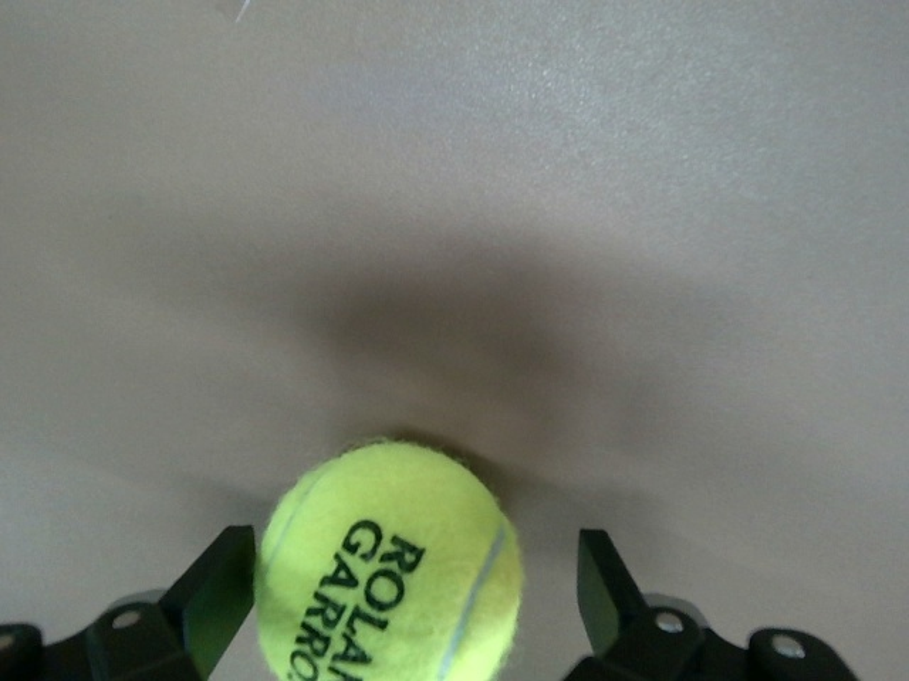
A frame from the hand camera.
**What distance is the tennis ball from the robot's fingertips?**
approx. 4.3 centimeters

